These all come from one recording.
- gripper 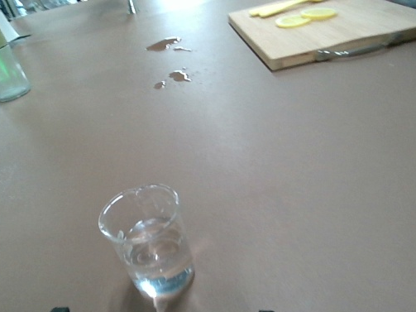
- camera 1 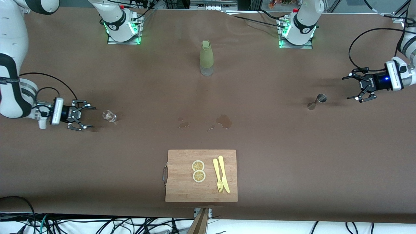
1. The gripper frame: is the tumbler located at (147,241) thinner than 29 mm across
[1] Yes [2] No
2
